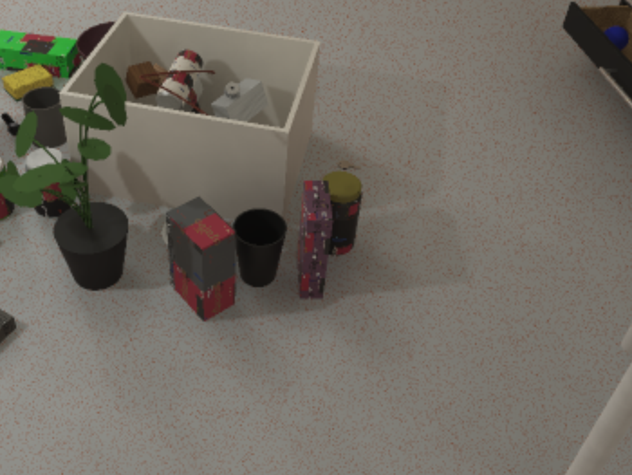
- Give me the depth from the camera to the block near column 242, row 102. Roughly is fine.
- It's 5ft away.
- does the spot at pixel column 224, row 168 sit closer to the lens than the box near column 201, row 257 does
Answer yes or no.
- no
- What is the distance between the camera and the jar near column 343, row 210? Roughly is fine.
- Maybe 4ft.
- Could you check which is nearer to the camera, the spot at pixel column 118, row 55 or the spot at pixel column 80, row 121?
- Should be the spot at pixel column 80, row 121.
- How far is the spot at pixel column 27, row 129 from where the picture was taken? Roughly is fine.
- It's about 4ft away.
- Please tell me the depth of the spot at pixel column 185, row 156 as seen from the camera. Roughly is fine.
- Estimated at 4ft.
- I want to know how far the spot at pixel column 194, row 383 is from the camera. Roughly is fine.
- It's 4ft away.
